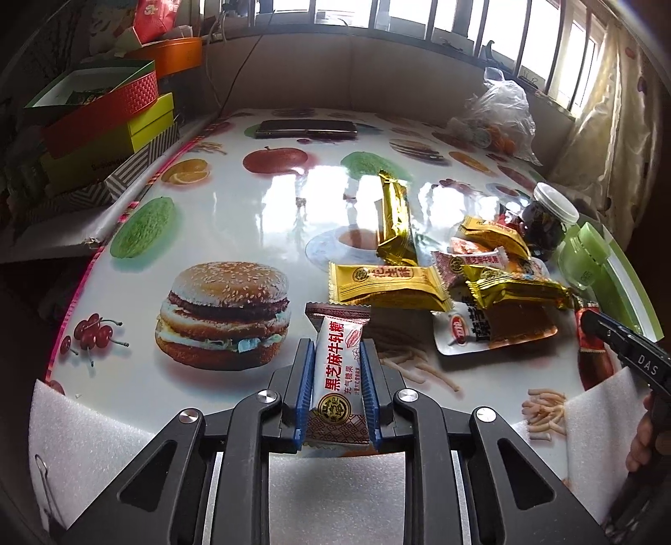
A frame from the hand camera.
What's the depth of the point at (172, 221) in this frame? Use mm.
roughly 207 mm

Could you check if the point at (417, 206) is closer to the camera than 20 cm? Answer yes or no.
no

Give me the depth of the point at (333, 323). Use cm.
roughly 12.2 cm

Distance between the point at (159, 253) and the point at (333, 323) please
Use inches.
roughly 6.5 in

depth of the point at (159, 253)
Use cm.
roughly 18.1 cm

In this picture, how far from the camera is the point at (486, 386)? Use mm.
roughly 137 mm

